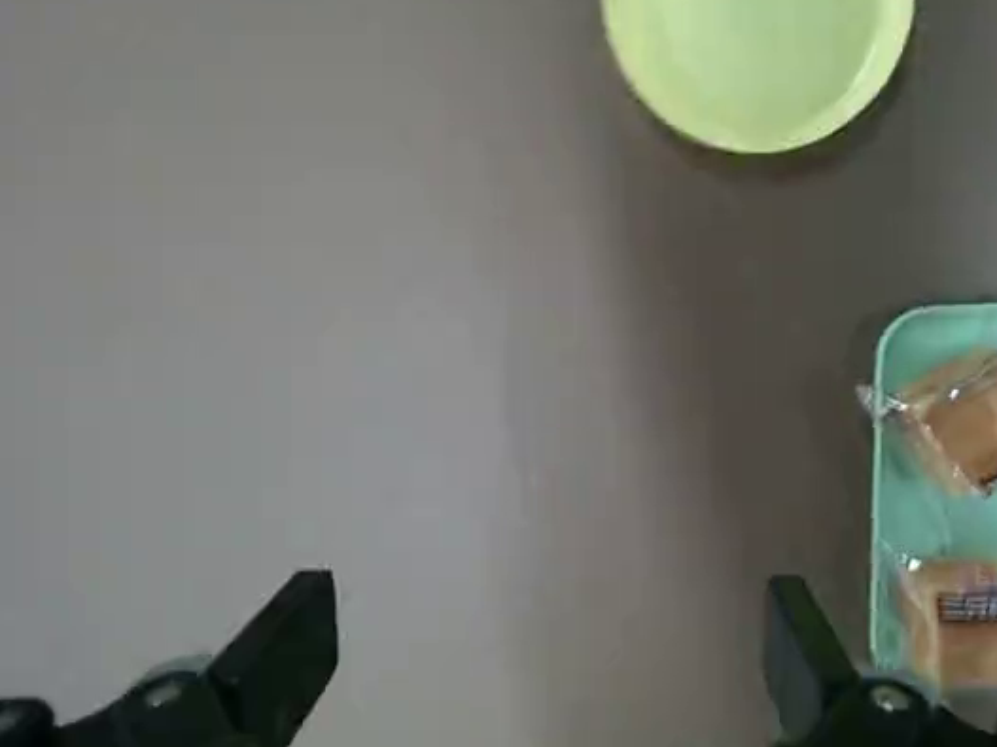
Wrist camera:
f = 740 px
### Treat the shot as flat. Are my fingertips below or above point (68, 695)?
above

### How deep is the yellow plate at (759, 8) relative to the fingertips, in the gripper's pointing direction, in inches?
12.7 inches

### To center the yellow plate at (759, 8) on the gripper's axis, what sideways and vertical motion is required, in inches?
4.1 inches to the right and 8.6 inches up

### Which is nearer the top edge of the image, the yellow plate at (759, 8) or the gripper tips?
the yellow plate at (759, 8)

